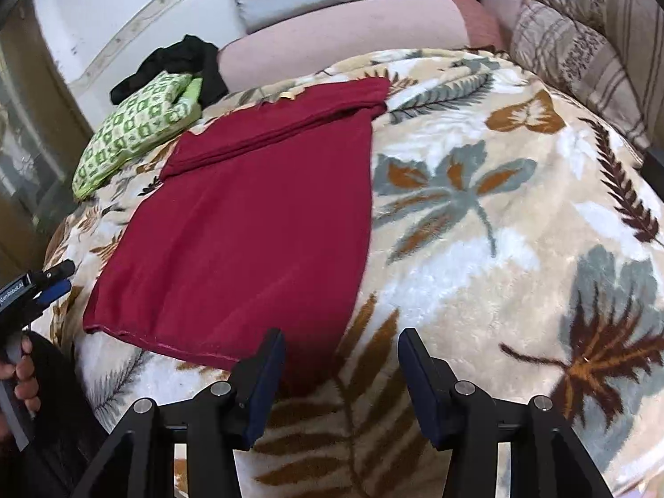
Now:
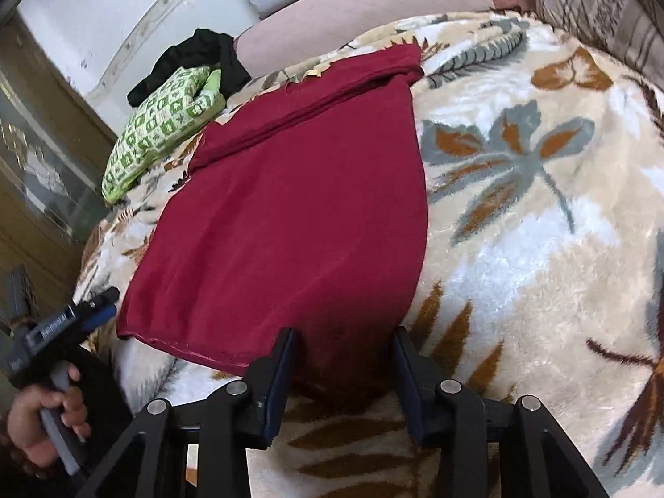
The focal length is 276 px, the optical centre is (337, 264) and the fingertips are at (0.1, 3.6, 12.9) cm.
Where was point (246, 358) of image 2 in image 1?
[210, 350]
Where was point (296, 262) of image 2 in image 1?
[258, 270]
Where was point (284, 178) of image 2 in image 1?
[251, 196]
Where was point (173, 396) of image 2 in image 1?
[139, 387]
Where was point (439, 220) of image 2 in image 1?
[380, 242]
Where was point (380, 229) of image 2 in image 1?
[329, 247]
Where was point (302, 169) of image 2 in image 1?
[268, 189]
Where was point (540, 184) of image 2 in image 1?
[472, 216]
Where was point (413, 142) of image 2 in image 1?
[366, 173]
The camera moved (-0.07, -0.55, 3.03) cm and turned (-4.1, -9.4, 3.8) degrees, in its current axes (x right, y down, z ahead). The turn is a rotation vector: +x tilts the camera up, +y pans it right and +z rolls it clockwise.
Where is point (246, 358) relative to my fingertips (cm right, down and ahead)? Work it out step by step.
In image 1: (210, 350)
Lens distortion: too large to triangulate
Estimated depth ≈ 14.8 cm
Right of the camera ≈ -5.3 cm
Down from the camera ≈ 5.5 cm
From the fingertips = (right, down, depth) - fingertips = (-5.3, 5.5, 14.8) - (0.1, 3.6, 12.9) = (-5.4, 1.9, 1.9) cm
If I closed now, would that point be between the fingertips? no
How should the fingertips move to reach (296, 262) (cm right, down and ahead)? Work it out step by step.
In image 1: (258, 270)
Lens distortion: small
Without the rotation = (258, 270) rotated by (4.1, 9.4, -3.8) degrees = (305, 254)
Shift in x = 305 - 296 = 9 px, too small to triangulate
Estimated depth ≈ 17.4 cm
Right of the camera = (x - centre x) × depth / focal length = (296 - 337) × 17.4 / 276 = -2.6 cm
Down from the camera = (y - centre y) × depth / focal length = (262 - 264) × 17.4 / 276 = -0.1 cm
From the fingertips = (right, down, depth) - fingertips = (-2.6, -0.1, 17.4) - (0.1, 3.6, 12.9) = (-2.7, -3.7, 4.5) cm
If I closed now, would that point be between the fingertips? no
